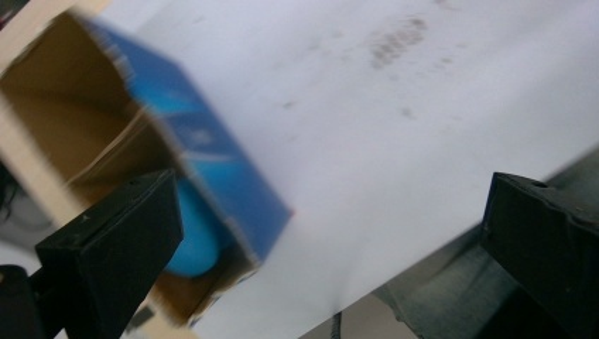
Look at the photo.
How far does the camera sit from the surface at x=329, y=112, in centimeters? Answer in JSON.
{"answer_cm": 38.0}
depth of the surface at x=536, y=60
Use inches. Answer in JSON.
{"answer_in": 13.8}
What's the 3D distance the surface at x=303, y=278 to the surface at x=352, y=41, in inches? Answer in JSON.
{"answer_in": 12.1}
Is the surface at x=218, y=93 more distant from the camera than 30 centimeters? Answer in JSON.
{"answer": true}
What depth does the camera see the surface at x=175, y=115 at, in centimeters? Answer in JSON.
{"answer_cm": 27.5}
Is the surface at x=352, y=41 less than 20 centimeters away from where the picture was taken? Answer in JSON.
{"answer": false}
